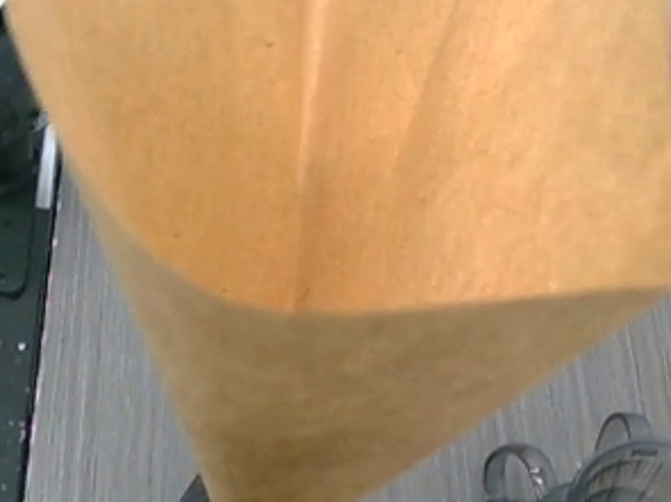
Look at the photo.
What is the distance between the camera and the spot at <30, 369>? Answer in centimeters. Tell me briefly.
From the lens, the spot at <30, 369> is about 54.6 centimeters away.
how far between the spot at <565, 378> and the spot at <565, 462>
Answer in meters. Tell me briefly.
A string stretched from the spot at <565, 378> to the spot at <565, 462> would measure 0.063 meters.
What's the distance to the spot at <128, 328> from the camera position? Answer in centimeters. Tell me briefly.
Relative to the camera, the spot at <128, 328> sits at a depth of 57.7 centimeters.
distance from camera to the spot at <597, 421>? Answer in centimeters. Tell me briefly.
The camera sees the spot at <597, 421> at a depth of 63.3 centimeters.
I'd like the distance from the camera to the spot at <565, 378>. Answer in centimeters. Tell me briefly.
Along the camera's viewing axis, the spot at <565, 378> is 64.4 centimeters out.
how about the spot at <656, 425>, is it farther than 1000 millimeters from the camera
No.
